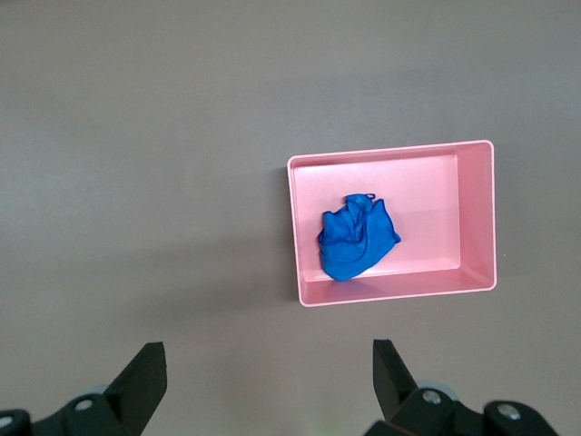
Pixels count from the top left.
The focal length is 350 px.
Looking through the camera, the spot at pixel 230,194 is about 64.4 cm away.
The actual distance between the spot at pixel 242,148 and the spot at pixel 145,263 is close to 28.4 cm.
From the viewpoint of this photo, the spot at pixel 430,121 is 62.8 cm away.
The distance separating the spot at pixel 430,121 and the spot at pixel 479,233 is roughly 21.6 cm.
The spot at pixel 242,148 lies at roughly 63.4 cm from the camera.
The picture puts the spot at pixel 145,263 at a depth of 66.0 cm.
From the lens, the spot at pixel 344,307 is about 67.0 cm away.
